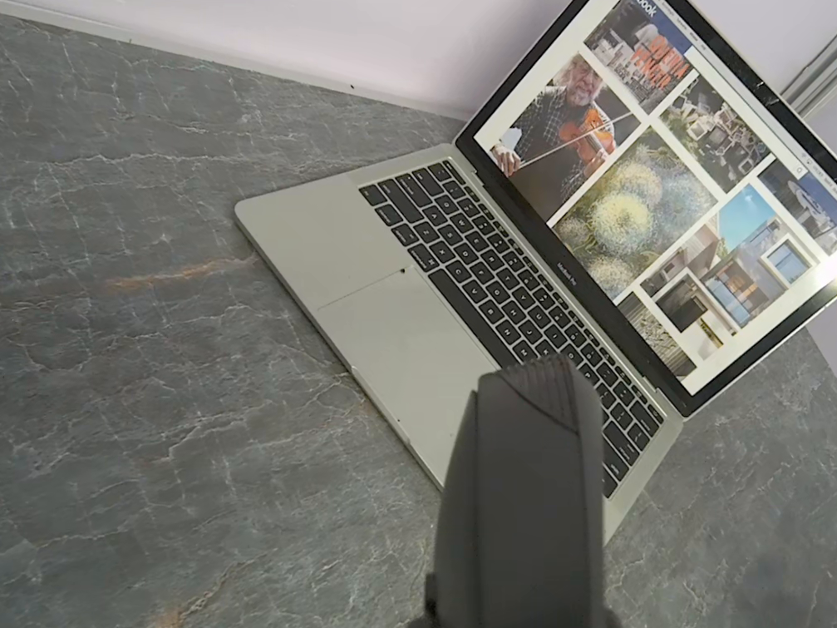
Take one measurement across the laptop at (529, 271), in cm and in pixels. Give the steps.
Physical span ~ 36.1 cm
Edge pixels: (381, 410), (749, 67)
Span in the image = sqrt((749 - 381)**2 + (410 - 67)**2) = 503 px
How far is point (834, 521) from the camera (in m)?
0.52
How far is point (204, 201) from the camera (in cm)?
35.6
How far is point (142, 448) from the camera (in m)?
0.27
